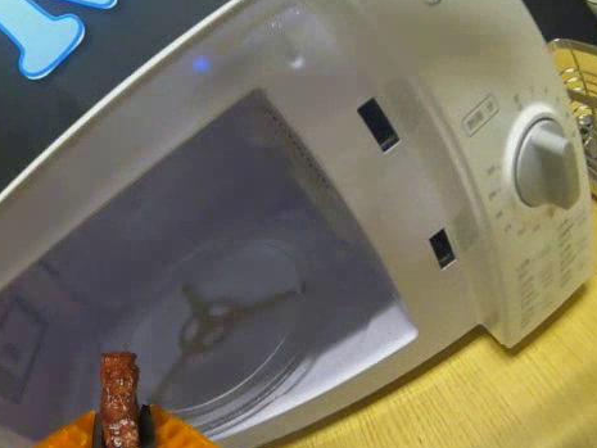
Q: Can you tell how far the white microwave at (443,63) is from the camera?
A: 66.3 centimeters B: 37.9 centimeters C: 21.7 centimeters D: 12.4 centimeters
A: D
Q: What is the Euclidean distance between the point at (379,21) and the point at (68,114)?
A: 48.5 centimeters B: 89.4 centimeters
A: A
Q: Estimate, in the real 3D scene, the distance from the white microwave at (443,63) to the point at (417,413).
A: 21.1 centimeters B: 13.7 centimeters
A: A
